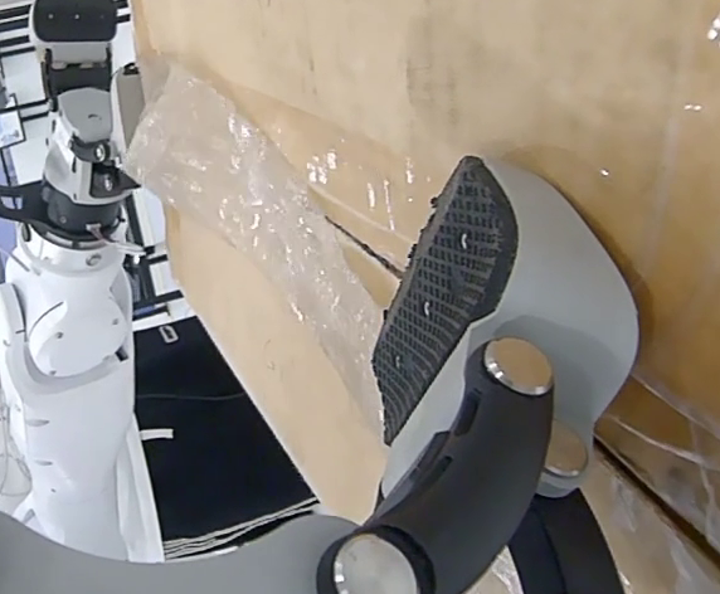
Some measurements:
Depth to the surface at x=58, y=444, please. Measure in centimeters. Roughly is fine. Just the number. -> 48
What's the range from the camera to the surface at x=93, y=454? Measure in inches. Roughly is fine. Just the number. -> 20
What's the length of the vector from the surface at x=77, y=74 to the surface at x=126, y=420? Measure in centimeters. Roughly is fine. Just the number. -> 31
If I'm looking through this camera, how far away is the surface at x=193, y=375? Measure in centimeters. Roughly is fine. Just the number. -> 91
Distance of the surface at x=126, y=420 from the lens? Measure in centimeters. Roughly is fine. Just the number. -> 52
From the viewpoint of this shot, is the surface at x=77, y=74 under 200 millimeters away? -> No.
